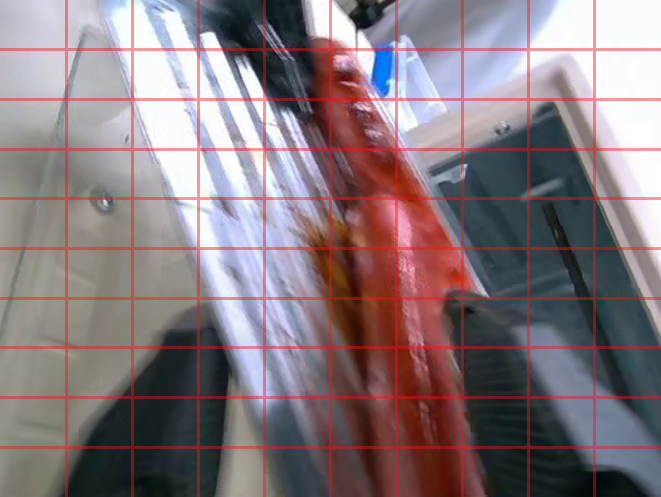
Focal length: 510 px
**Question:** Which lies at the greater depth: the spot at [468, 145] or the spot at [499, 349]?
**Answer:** The spot at [468, 145] is the farther one.

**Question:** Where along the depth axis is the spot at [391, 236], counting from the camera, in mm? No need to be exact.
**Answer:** It's 124 mm away.

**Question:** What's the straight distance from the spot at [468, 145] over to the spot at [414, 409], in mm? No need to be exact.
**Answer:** Around 202 mm.

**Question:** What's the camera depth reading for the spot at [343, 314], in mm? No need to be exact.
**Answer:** Around 119 mm.

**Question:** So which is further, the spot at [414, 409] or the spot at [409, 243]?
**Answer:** My answer is the spot at [409, 243].

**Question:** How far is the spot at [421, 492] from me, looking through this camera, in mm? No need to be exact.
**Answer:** Estimated at 88 mm.

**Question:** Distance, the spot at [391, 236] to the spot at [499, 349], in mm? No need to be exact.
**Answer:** Just about 54 mm.

